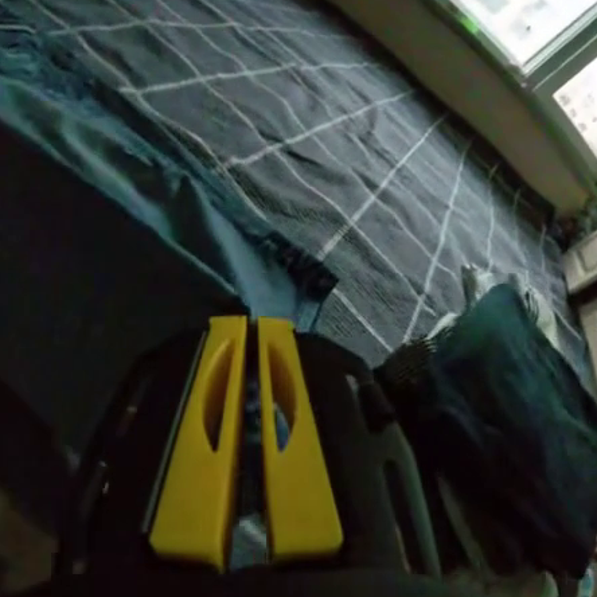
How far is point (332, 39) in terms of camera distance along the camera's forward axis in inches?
59.21

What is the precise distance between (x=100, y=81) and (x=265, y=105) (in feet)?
1.28

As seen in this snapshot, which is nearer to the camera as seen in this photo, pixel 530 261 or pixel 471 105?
pixel 530 261

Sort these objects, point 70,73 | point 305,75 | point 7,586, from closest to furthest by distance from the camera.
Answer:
point 7,586 → point 70,73 → point 305,75

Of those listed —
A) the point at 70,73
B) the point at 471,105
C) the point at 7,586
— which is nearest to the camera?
the point at 7,586

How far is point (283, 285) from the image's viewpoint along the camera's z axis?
537 millimetres

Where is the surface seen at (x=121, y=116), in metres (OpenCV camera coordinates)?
(-0.262, -0.280, 0.500)

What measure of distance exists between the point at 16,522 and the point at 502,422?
0.52 m

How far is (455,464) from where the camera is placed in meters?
0.42

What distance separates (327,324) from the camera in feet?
1.85

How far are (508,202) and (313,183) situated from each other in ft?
5.19

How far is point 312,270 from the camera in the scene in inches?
22.34

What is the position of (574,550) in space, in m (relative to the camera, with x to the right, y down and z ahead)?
(0.396, 0.339, 0.375)

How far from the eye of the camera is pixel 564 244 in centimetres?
187.1

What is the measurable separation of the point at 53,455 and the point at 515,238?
5.851 ft

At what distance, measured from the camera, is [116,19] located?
64.9 centimetres

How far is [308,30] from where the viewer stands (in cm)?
138.3

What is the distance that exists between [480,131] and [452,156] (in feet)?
1.98

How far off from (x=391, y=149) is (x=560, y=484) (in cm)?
102.6

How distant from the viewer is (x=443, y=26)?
1.71m

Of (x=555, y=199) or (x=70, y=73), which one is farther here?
(x=555, y=199)

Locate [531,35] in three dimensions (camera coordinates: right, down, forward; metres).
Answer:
(1.406, -1.574, 1.722)
